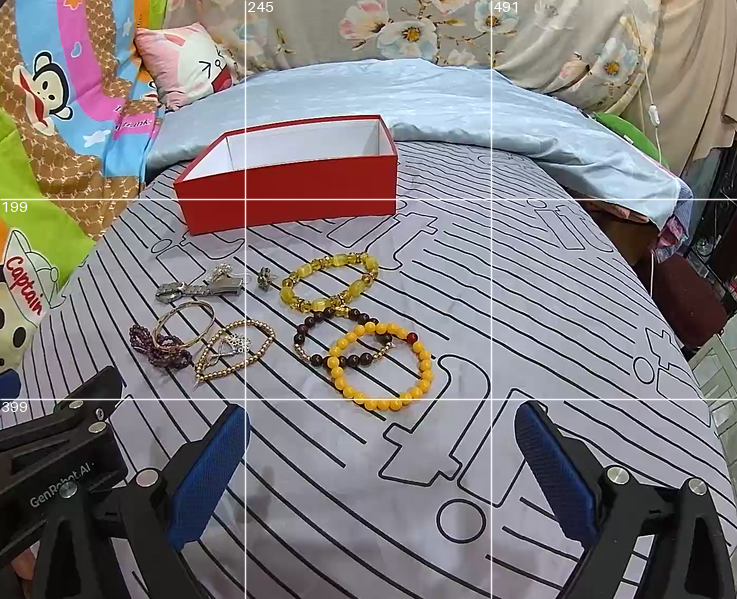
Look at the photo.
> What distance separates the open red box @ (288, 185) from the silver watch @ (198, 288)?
roughly 128 mm
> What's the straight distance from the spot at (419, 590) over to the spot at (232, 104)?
roughly 922 mm
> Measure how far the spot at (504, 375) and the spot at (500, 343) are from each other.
roughly 26 mm
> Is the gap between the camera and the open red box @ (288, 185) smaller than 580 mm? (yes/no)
yes
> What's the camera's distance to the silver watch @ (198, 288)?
roughly 263 mm
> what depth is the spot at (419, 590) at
roughly 112 mm
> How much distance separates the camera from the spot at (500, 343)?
roughly 217 mm
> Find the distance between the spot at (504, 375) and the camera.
roughly 199 mm
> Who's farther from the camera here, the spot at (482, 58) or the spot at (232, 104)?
the spot at (482, 58)
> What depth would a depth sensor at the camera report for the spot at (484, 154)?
roughly 477 mm
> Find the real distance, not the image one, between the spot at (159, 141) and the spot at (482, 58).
roughly 1144 mm
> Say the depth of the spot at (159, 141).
roughly 523 mm
